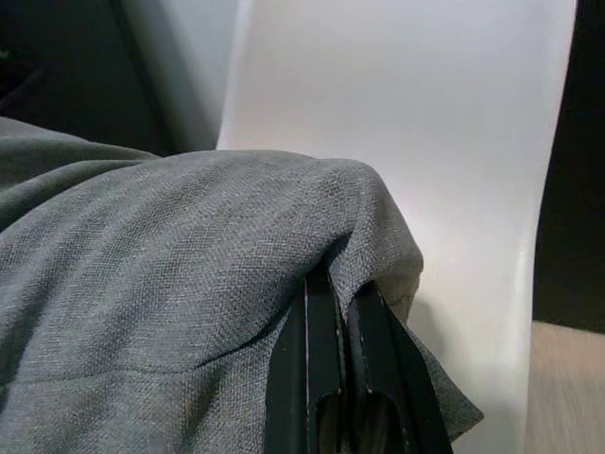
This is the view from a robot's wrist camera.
Q: Let me know whether the spot at pixel (17, 308) is farther from the camera than 17 cm. Yes or no?
A: no
Q: The spot at pixel (492, 124) farther than the spot at pixel (156, 354) by? Report lengths in cm.
A: approx. 27.3 cm
Q: what is distance between the spot at pixel (469, 265) and the spot at pixel (156, 354)
Report lengths in cm.
A: approx. 38.0 cm
